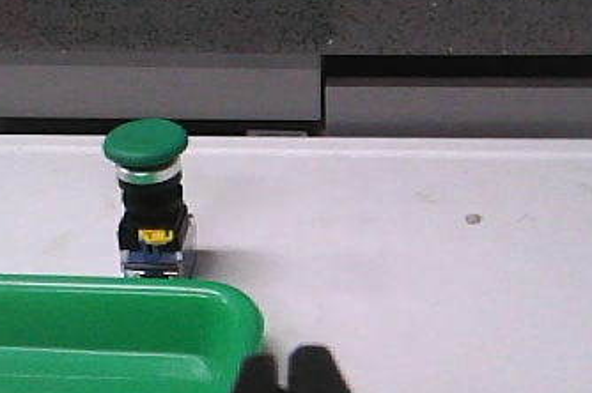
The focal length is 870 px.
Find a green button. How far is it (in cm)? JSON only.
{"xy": [144, 146], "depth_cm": 38.6}
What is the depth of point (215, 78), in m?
0.549
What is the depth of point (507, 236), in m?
0.449
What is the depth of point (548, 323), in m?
0.391
